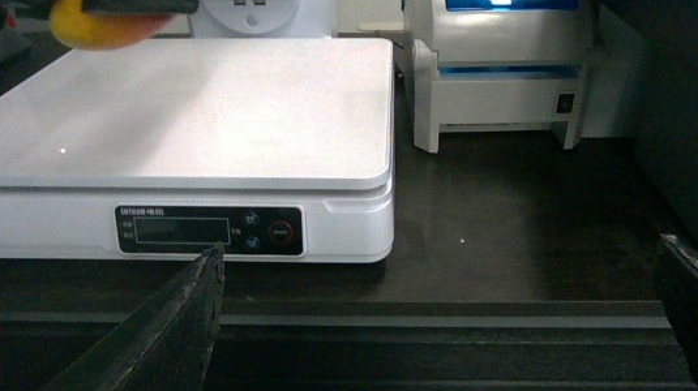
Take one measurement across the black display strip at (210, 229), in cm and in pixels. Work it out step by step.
True size ≈ 13.0 cm
Opposite edges: (116, 228), (301, 231)
Size in the image = √((301 - 116)² + (231 - 228)²) = 185 px
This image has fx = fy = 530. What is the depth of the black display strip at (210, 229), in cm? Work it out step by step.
Depth = focal length × true size / size in the image = 530 × 13.0 / 185 = 37.2 cm
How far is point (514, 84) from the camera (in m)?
0.51
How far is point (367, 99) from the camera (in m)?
0.46
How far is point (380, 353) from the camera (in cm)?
39.3
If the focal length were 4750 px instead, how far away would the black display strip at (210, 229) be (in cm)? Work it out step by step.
Depth = focal length × true size / size in the image = 4750 × 13.0 / 185 = 333.8 cm
